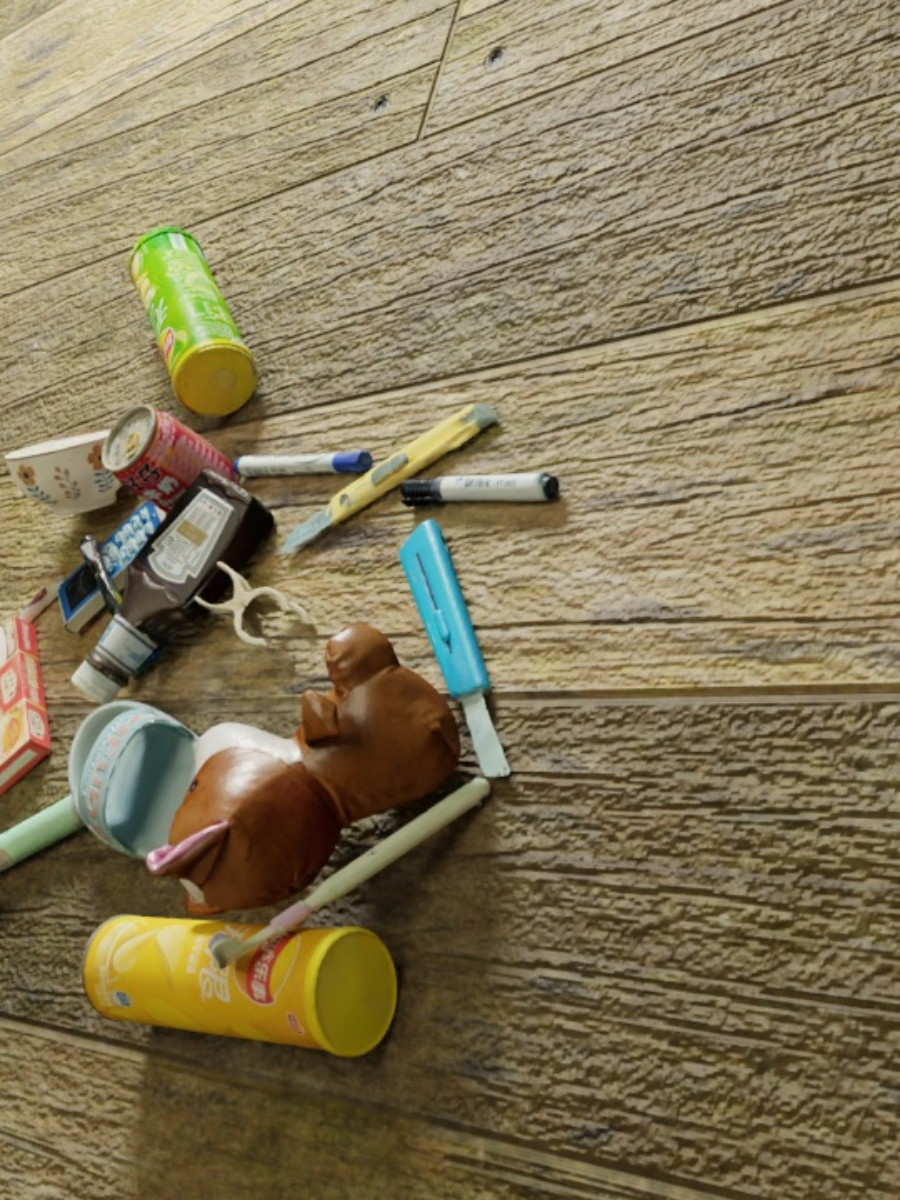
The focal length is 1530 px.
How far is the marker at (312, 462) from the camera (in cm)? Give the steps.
Edges: (234, 467), (373, 461)
Actual size across the line of sight ≈ 10.6 cm
Size in pixels = √((373 - 234)² + (467 - 461)²) = 139 px
Depth = focal length × actual size / size in pixels = 1530 × 10.6 / 139 = 116.7 cm
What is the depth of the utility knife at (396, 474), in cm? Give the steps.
Edges: (279, 547), (494, 408)
Actual size across the line of sight ≈ 18.2 cm
Size in pixels = √((494 - 279)² + (547 - 408)²) = 256 px
Depth = focal length × actual size / size in pixels = 1530 × 18.2 / 256 = 108.8 cm
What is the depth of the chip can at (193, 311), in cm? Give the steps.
Edges: (159, 228), (228, 414)
Actual size across the line of sight ≈ 17.1 cm
Size in pixels = √((228 - 159)² + (414 - 228)²) = 198 px
Depth = focal length × actual size / size in pixels = 1530 × 17.1 / 198 = 132.1 cm
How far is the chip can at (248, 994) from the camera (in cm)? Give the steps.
Edges: (81, 975), (398, 993)
Actual size across the line of sight ≈ 19.3 cm
Size in pixels = √((398 - 81)² + (993 - 975)²) = 318 px
Depth = focal length × actual size / size in pixels = 1530 × 19.3 / 318 = 92.9 cm
